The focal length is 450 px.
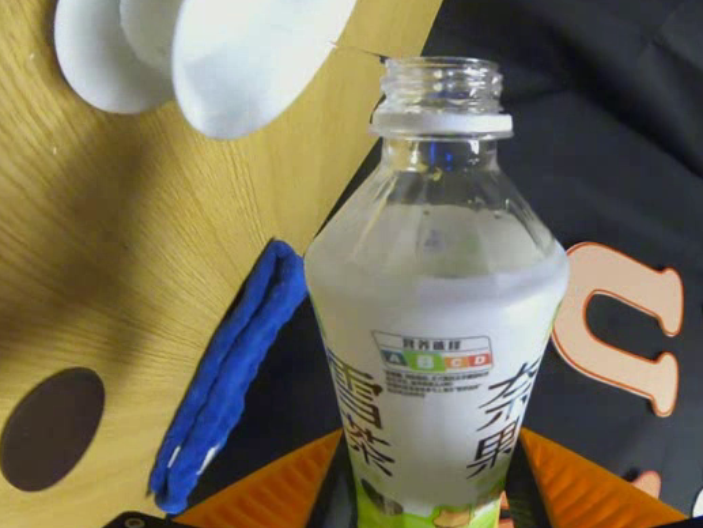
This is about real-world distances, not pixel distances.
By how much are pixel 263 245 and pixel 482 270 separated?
383 millimetres

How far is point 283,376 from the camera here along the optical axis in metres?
0.525

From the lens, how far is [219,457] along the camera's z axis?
48.2 centimetres

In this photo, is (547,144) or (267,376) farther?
(547,144)

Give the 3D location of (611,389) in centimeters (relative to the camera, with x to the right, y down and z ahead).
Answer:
(36.9, 21.7, 53.2)

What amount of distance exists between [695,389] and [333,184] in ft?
2.361

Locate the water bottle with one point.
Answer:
(434,340)

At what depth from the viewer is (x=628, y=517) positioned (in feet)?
0.223

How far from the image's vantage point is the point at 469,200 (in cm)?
7.5

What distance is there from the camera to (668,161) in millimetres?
746

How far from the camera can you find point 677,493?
18.62 inches

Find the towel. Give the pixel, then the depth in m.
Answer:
[226,374], 0.429 m

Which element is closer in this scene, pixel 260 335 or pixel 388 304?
pixel 388 304

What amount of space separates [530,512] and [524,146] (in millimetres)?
699

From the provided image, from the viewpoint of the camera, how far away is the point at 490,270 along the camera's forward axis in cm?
6.9

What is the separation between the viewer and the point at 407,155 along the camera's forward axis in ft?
0.257

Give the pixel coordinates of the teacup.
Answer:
[273, 0]

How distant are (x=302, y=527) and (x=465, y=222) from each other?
8.4 cm

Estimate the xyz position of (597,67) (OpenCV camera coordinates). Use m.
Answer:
(0.469, -0.442, 0.679)

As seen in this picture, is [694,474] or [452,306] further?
[694,474]

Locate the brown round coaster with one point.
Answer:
(50, 429)
